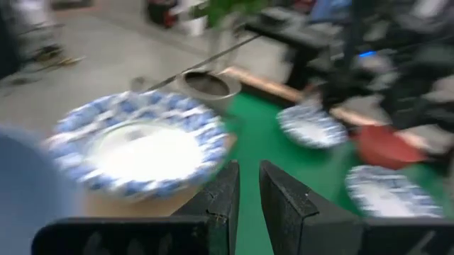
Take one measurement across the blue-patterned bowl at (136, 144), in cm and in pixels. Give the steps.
Real size ≈ 18.2 cm
Edge pixels: (50, 148), (223, 143)
Size in the image = sqrt((223 - 50)^2 + (148 - 143)^2) = 173 px
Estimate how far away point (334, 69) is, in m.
0.667
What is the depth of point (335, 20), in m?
1.022
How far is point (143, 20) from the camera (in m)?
3.808
